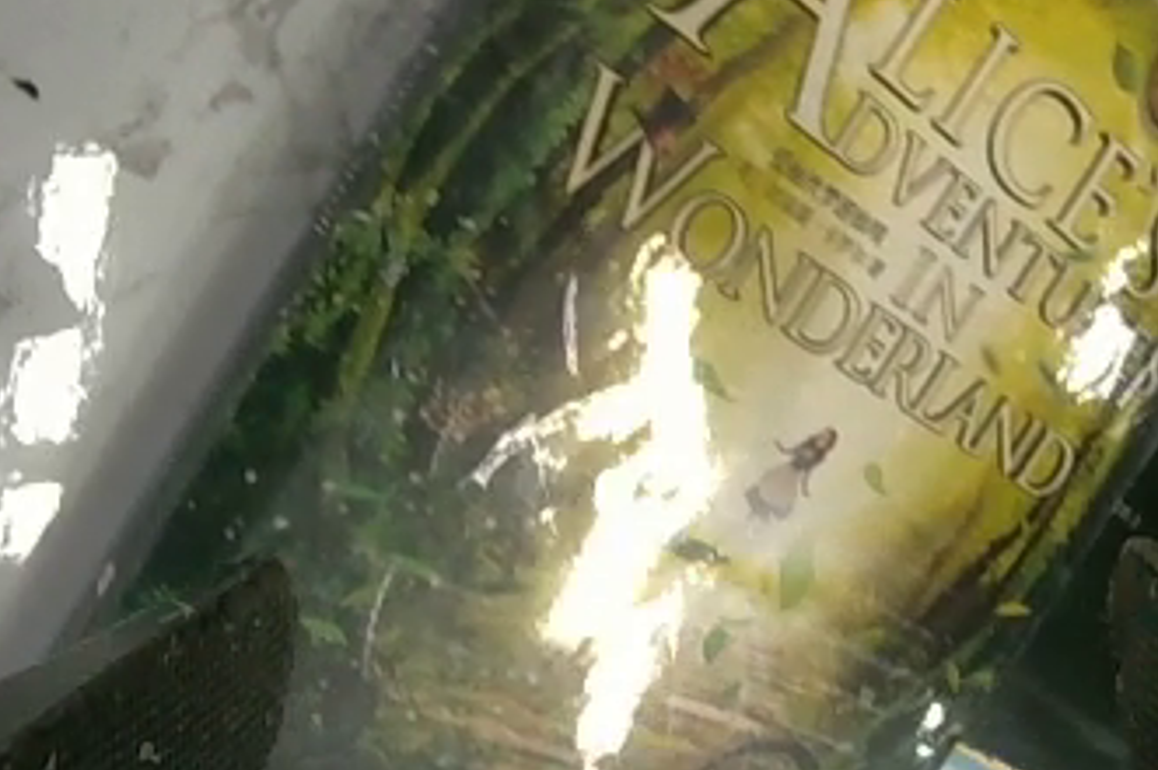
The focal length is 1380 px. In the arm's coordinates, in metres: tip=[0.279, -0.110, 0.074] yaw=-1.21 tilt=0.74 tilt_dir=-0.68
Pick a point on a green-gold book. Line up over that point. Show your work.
Green-gold book: at (725, 351)
Spot straight below the gripper: (477, 392)
Gap right in the picture ≈ 0.036 m
Gap up in the picture ≈ -0.003 m
Picture right, in the arm's axes = (cos(yaw), sin(yaw)) = (cos(-1.21), sin(-1.21)) = (0.353, -0.936)
Picture up, in the arm's axes = (-sin(yaw), cos(yaw)) = (0.936, 0.353)
Move = gap right × picture right + gap up × picture up = 0.036 × (0.353, -0.936) + (-0.003) × (0.936, 0.353) = (0.010, -0.035) m
Goal = tip + move = (0.279, -0.110) + (0.010, -0.035) = (0.289, -0.145) m
Length of the move = √(0.010² + (-0.035)²) = 0.036 m
Lined up before the move (within 0.02 m)? 0.036 ≥ 0.02, so no
